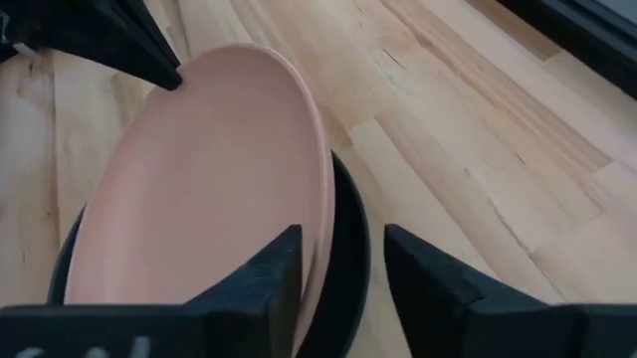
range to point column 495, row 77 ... 22.0 centimeters
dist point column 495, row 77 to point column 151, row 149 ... 23.4 centimeters
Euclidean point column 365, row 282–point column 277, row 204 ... 6.3 centimeters
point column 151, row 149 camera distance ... 20.6 centimeters
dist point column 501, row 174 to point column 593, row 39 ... 10.6 centimeters
